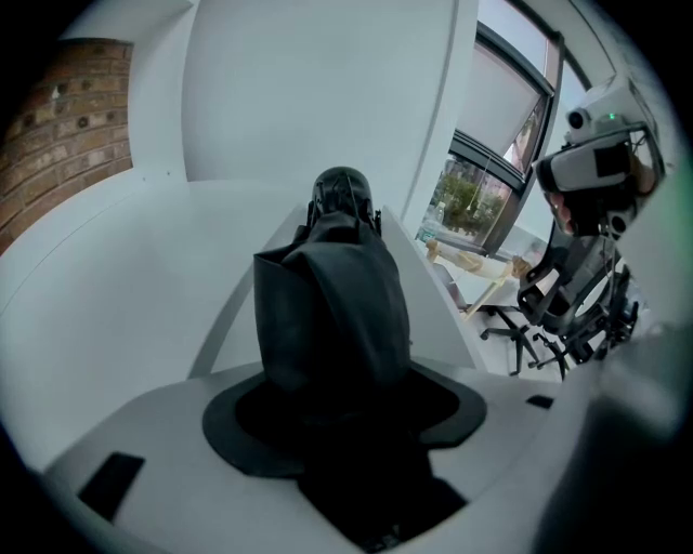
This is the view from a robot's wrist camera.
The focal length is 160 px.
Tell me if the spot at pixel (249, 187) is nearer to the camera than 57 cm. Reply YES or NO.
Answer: YES
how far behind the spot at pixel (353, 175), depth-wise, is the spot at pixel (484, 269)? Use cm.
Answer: 25.4 cm
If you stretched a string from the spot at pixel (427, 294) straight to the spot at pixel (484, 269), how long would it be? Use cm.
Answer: 34.6 cm
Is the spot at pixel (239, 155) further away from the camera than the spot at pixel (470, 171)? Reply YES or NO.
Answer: NO
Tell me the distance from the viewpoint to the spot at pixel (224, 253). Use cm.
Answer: 11.2 cm
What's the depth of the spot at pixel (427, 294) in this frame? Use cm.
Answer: 16.6 cm
